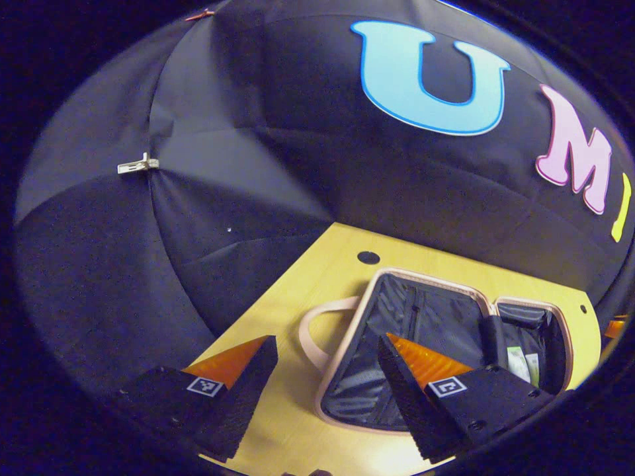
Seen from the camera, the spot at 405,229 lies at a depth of 55 centimetres.
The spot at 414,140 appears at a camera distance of 36 centimetres.
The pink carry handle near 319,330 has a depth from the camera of 31 centimetres.
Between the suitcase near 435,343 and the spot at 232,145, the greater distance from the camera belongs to the spot at 232,145.
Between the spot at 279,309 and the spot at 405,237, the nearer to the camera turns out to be the spot at 279,309.
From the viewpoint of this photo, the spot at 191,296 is 49 centimetres away.
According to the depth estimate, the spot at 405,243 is 59 centimetres from the camera.
